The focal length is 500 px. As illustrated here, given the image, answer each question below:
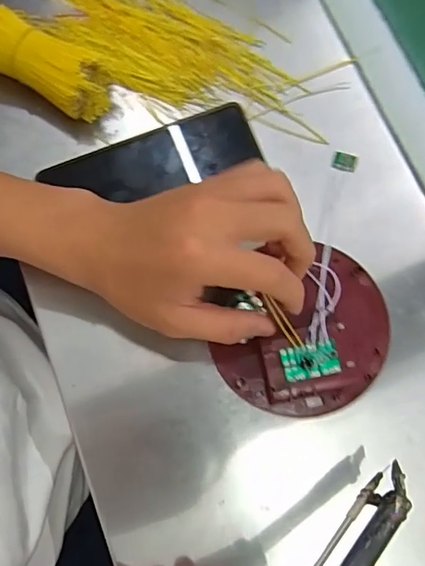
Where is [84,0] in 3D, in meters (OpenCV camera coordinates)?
(-0.105, -0.232, 0.425)

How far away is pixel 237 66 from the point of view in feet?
1.333

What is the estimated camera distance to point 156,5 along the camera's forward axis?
16.61 inches

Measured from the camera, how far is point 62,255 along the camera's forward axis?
29.7 cm

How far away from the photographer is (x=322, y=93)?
1.308ft

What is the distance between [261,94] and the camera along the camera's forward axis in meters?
0.401

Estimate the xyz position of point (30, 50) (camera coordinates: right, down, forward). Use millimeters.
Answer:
(-132, -168, 371)

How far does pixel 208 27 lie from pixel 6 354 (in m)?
0.315

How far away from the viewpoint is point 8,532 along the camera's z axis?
0.316m

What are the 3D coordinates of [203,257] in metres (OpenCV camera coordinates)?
(-0.005, -0.012, 0.261)

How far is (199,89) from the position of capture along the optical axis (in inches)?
15.76

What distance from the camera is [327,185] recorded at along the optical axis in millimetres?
385

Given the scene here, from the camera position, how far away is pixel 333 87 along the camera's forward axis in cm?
39.9
